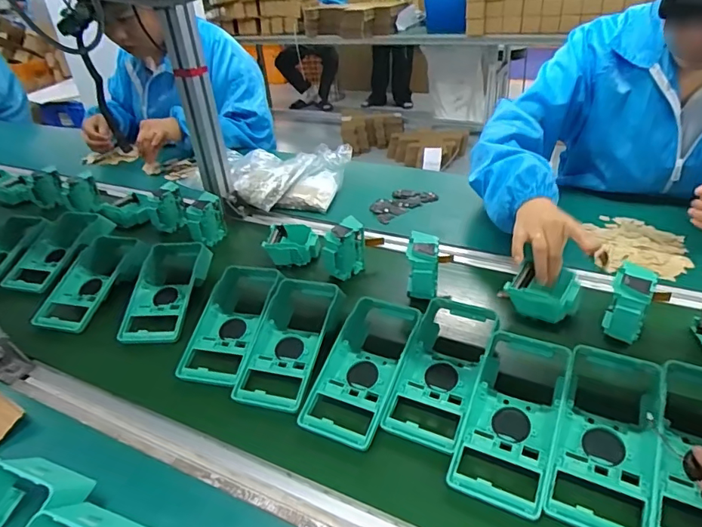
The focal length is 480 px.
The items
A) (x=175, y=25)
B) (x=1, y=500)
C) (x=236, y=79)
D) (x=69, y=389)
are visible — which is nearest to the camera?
(x=1, y=500)

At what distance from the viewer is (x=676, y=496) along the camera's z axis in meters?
0.391

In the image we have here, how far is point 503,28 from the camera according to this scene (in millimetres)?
2583

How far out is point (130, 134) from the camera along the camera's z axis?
143.0cm

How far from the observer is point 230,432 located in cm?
64.7

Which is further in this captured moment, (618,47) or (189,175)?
(189,175)

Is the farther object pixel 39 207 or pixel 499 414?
pixel 39 207

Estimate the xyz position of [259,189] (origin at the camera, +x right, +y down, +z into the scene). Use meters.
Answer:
(-0.174, -0.140, 0.902)

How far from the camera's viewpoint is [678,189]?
2.684 ft

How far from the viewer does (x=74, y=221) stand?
2.774 feet

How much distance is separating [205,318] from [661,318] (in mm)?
566

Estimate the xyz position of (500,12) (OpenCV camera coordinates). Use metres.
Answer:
(0.797, -1.341, 2.542)

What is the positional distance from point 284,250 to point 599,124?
23.13 inches

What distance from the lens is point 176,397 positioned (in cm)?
58.5

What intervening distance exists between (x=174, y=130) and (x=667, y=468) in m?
1.151

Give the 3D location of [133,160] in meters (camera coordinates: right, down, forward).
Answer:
(-0.579, -0.274, 1.265)

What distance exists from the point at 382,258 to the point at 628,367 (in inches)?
14.41

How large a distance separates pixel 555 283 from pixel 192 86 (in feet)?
2.100

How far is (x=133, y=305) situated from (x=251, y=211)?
0.338m

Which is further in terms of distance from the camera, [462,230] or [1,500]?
[462,230]

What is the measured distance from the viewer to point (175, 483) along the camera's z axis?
1.451 ft

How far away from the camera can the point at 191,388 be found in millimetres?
593

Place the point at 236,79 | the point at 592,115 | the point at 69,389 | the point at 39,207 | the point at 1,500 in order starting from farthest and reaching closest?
the point at 236,79, the point at 39,207, the point at 592,115, the point at 69,389, the point at 1,500
